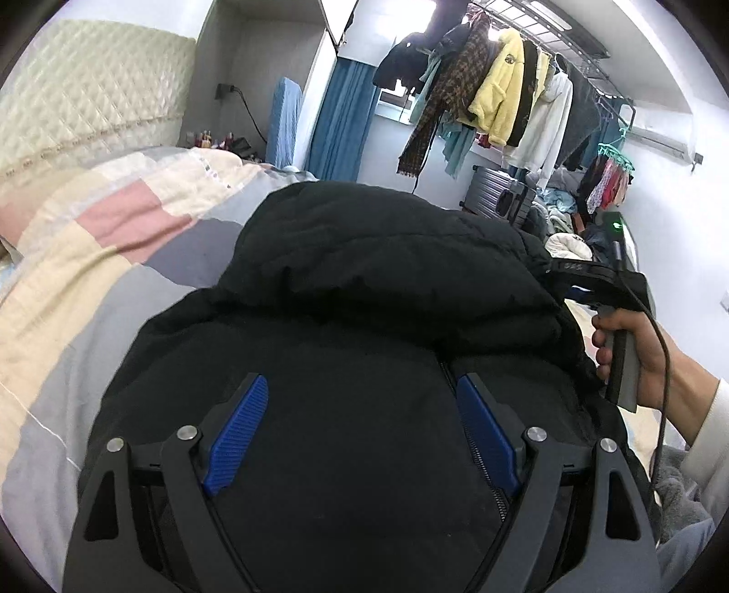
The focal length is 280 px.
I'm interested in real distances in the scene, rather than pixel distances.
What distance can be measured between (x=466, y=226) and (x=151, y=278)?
37.8 centimetres

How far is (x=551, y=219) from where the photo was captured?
1.704m

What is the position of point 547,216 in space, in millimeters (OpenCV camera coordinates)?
(1412, -636, 1719)

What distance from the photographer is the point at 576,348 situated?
31.0 cm

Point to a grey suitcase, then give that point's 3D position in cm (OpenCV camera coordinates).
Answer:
(501, 196), at (98.9, -72.7, 170.1)

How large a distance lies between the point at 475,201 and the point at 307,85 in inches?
61.62

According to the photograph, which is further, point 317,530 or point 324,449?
point 324,449

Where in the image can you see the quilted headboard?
(91,110)

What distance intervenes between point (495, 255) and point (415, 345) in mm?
127

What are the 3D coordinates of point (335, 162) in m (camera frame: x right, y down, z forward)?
(-0.196, -1.030, 1.918)

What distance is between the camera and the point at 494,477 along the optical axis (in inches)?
2.63

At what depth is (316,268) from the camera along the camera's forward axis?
223mm

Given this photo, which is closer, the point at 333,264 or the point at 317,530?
the point at 317,530

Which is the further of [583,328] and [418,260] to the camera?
[583,328]

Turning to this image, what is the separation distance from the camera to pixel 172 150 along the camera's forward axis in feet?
1.756

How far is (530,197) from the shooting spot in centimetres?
166.0

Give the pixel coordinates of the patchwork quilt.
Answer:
(105,256)

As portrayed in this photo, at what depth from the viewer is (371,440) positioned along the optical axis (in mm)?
167

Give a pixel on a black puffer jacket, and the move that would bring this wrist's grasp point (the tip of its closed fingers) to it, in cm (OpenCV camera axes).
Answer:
[365, 329], offset (0.4, -0.9, 12.3)

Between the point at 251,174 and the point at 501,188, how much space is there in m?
1.731

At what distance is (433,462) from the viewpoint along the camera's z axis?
0.160m
